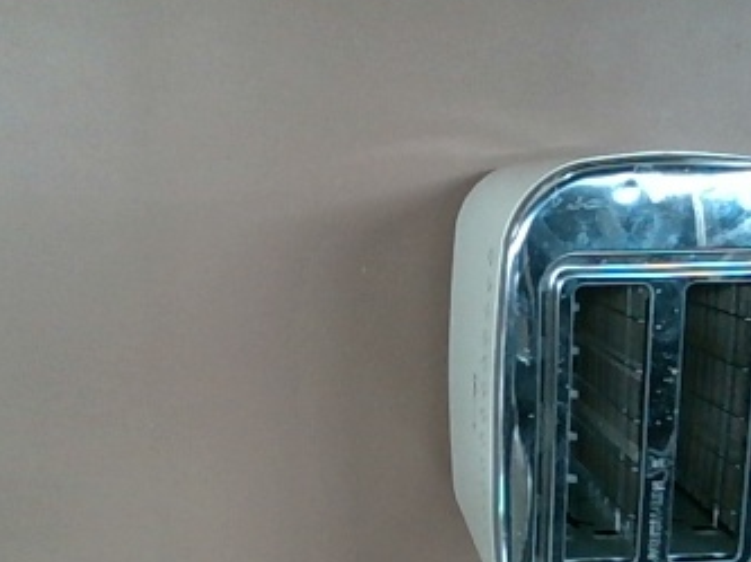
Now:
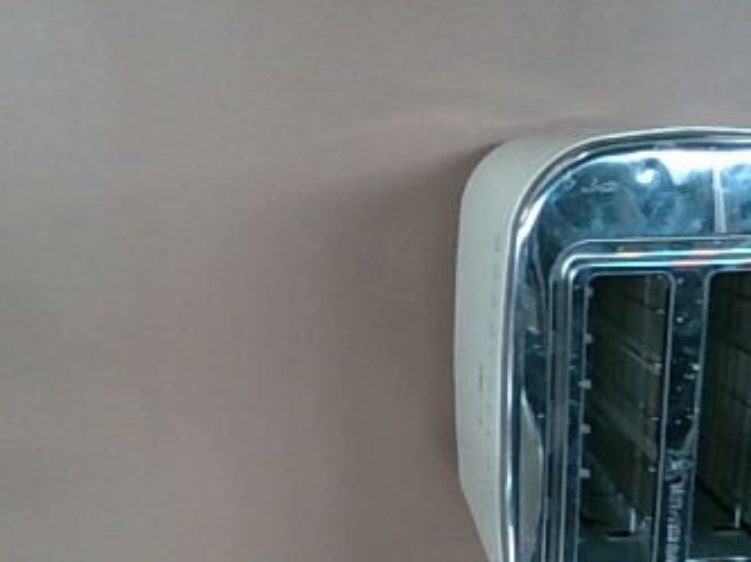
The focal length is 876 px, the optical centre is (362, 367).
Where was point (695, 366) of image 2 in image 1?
[674, 371]
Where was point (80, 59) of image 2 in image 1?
[99, 88]
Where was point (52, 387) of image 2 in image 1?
[65, 397]
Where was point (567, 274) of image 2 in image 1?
[555, 284]
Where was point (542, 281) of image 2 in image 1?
[532, 290]
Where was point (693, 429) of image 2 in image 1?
[673, 431]
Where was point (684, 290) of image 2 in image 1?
[662, 299]
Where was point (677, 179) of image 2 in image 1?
[655, 198]
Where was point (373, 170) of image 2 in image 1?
[373, 194]
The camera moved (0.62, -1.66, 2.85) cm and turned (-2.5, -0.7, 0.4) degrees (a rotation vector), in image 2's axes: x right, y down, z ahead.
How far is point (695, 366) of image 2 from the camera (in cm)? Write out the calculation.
Match in image 1: (674, 371)
Lens distortion: small
Corrected for the turn = (674, 371) rotated by (2.5, 0.7, -0.4) degrees = (686, 330)
Shift in y = 330 − 366 = -36 px
Pixels from centre = 330 − 367 = -37 px
Depth = (focal length × move down − pixels from centre × move ahead) ÷ shift = (876 × (-1.66) − (-37) × 2.85) ÷ (-36) = (-1454.16 − (-105.45)) ÷ (-36) = -1348.71 ÷ (-36) = 37.5 cm
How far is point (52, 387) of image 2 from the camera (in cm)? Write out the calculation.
Match in image 1: (65, 397)
Lens distortion: small
Corrected for the turn = (65, 397) rotated by (2.5, 0.7, -0.4) degrees = (77, 361)
Shift in y = 361 − 387 = -26 px
Pixels from centre = 361 − 367 = -6 px
Depth = (focal length × move down − pixels from centre × move ahead) ÷ shift = (876 × (-1.66) − (-6) × 2.85) ÷ (-26) = (-1454.16 − (-17.1)) ÷ (-26) = -1437.06 ÷ (-26) = 55.3 cm
